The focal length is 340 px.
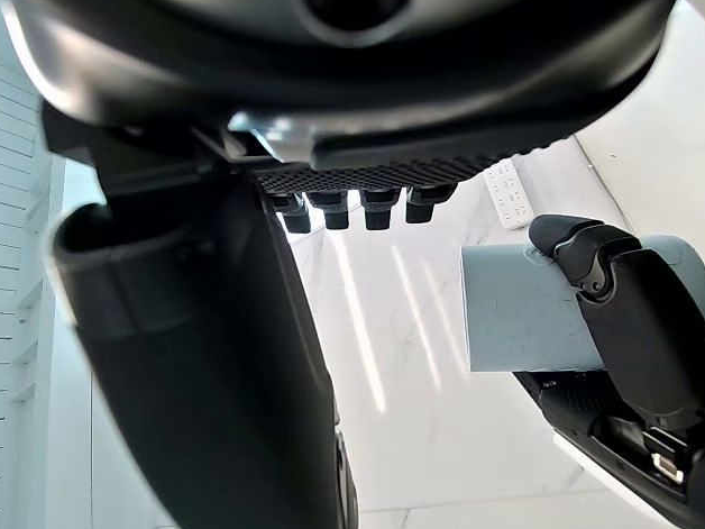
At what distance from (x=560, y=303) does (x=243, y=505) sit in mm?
125

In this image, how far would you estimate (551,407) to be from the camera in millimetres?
155

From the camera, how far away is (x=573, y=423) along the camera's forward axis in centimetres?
14.8

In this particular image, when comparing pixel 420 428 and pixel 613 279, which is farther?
pixel 420 428

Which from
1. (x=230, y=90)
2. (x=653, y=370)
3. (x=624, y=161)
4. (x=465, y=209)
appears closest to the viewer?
(x=230, y=90)

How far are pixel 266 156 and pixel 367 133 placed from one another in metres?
0.019

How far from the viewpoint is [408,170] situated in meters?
0.072

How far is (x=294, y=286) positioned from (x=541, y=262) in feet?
0.364

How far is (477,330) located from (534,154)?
0.846 meters

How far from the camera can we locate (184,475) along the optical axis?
2.19 inches

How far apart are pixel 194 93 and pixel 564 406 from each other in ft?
0.579

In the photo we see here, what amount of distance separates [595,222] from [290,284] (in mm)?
120

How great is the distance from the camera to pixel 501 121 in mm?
54

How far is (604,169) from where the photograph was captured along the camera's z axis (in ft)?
2.600

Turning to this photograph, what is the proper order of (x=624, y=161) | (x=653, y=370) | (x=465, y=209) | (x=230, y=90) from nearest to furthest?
(x=230, y=90) < (x=653, y=370) < (x=624, y=161) < (x=465, y=209)

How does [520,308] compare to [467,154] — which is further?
[520,308]

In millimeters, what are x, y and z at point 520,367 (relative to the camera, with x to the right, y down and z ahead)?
(73, 45, 145)

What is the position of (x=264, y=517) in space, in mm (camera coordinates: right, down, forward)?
(-16, 47, 63)

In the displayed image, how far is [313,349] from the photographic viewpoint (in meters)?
0.073

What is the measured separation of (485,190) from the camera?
89.4 cm

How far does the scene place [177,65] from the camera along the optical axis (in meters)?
0.044

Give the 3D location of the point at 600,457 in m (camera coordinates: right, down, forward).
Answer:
(0.105, 0.082, 0.139)

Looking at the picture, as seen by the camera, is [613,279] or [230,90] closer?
[230,90]
